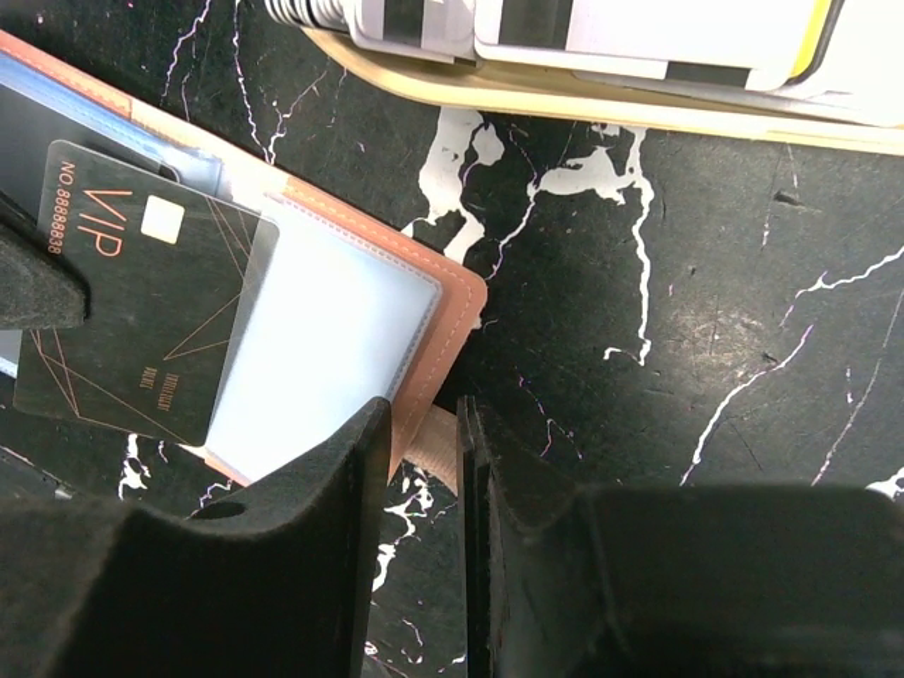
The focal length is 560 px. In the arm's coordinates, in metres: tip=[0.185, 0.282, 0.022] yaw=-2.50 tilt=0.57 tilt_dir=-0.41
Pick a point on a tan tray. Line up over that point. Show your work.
Tan tray: pixel (503, 88)
Going straight down, the gripper lands at: (427, 400)
Error right in the picture ≈ 0.024 m
Error up in the picture ≈ 0.077 m
Picture right, in the arm's axes = (cos(yaw), sin(yaw)) = (cos(-2.50), sin(-2.50)) = (-0.801, -0.598)
Picture up, in the arm's axes = (-sin(yaw), cos(yaw)) = (0.598, -0.801)
Move = error right × picture right + error up × picture up = 0.024 × (-0.801, -0.598) + 0.077 × (0.598, -0.801) = (0.027, -0.076) m
Goal = tip + move = (0.185, 0.282) + (0.027, -0.076) = (0.212, 0.206) m
Length of the move = √(0.027² + (-0.076)²) = 0.081 m
Already lined up (within 0.02 m)? 0.081 ≥ 0.02, so no
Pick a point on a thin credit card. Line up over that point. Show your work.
Thin credit card: pixel (158, 250)
Going straight down, the gripper lands at: (427, 400)
Error right in the picture ≈ -0.069 m
Error up in the picture ≈ 0.039 m
Picture right, in the arm's axes = (cos(yaw), sin(yaw)) = (cos(-2.50), sin(-2.50)) = (-0.801, -0.598)
Picture up, in the arm's axes = (-sin(yaw), cos(yaw)) = (0.598, -0.801)
Move = error right × picture right + error up × picture up = -0.069 × (-0.801, -0.598) + 0.039 × (0.598, -0.801) = (0.079, 0.010) m
Goal = tip + move = (0.185, 0.282) + (0.079, 0.010) = (0.264, 0.292) m
Length of the move = √(0.079² + 0.010²) = 0.080 m
Already lined up (within 0.02 m)? 0.080 ≥ 0.02, so no
